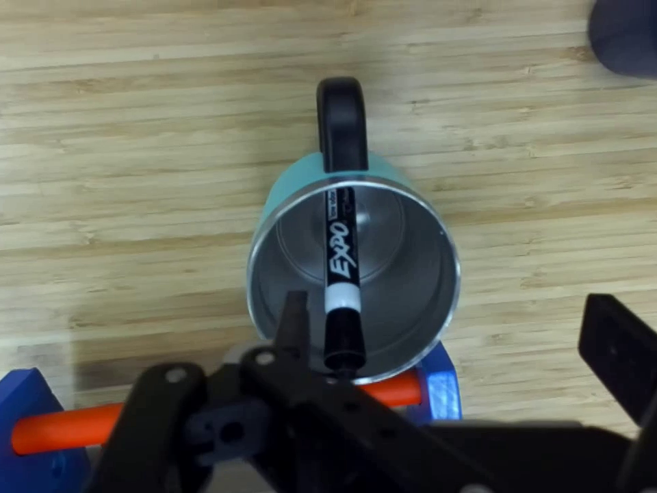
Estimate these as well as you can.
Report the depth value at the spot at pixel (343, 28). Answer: About 28 centimetres
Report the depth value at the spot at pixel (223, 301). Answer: About 33 centimetres
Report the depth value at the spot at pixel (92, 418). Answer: About 27 centimetres
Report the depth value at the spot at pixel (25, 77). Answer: About 28 centimetres
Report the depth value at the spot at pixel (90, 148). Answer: About 30 centimetres
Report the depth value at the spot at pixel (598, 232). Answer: About 32 centimetres
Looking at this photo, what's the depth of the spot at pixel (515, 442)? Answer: About 9 centimetres
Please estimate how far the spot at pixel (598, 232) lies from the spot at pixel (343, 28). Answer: About 21 centimetres
